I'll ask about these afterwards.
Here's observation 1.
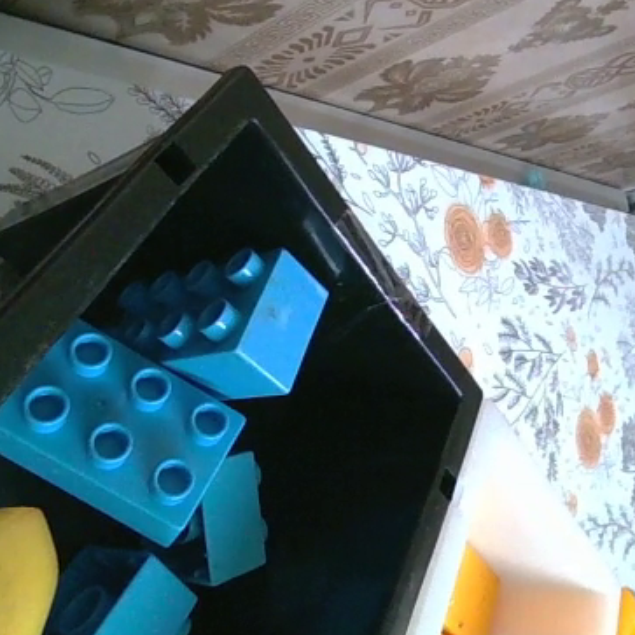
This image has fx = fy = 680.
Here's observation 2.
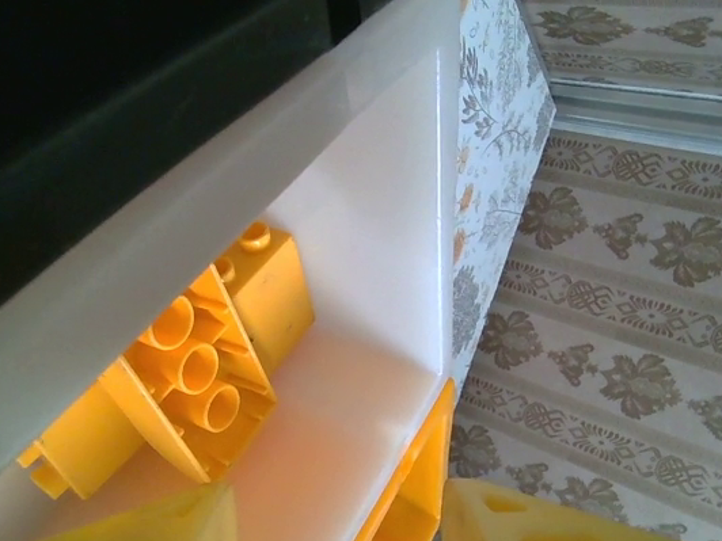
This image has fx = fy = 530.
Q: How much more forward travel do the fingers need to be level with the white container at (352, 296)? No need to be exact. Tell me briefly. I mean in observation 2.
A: Looks like 0.07 m.
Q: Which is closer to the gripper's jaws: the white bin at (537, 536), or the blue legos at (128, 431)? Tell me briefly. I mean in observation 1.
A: Nearer: the blue legos
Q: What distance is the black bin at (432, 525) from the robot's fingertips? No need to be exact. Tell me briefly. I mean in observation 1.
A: 0.09 m.
